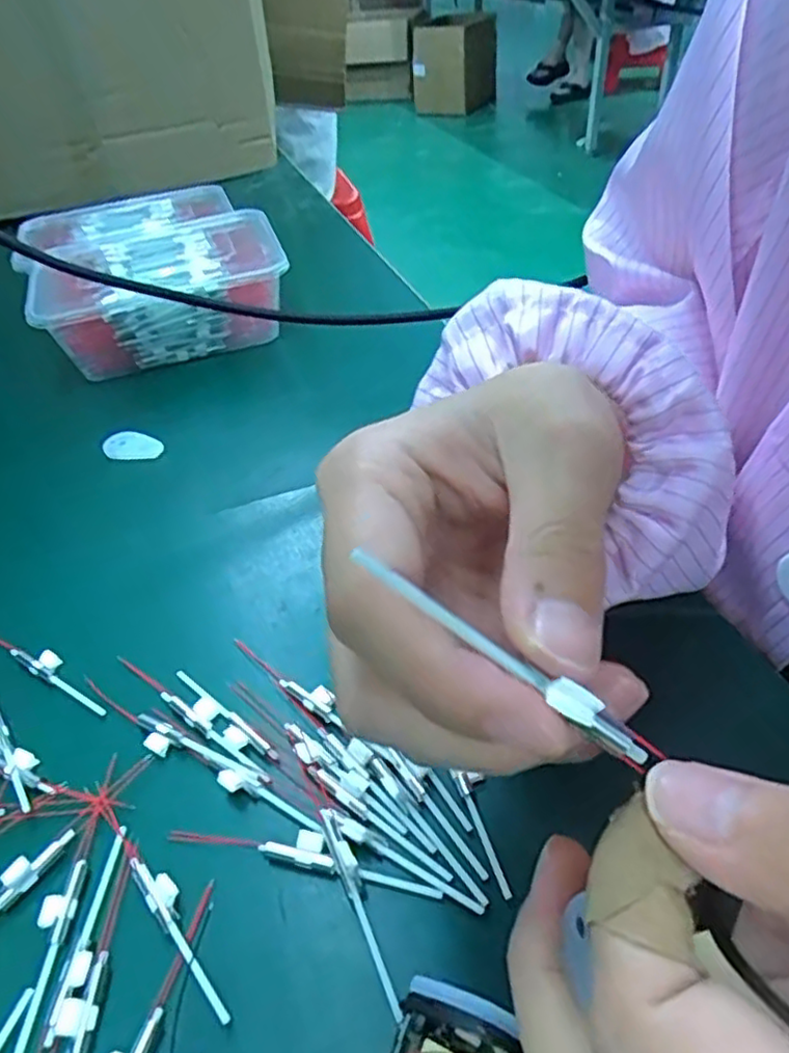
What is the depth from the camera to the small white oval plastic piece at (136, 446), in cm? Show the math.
Opposite edges: (101, 446), (164, 446)
Actual span across the view ≈ 3.7 cm
Apparent span = 164 − 101 = 63 px
Focal length ≈ 690 px
Distance = focal length × actual span ÷ apparent span = 690 × 3.7 ÷ 63 = 40.5 cm
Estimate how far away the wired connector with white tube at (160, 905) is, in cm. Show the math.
Opposite edges: (105, 811), (229, 1025)
Actual span across the view ≈ 7.6 cm
Apparent span = √((229 − 105)² + (1025 − 811)²) = 247 px
Distance = focal length × actual span ÷ apparent span = 690 × 7.6 ÷ 247 = 21.2 cm
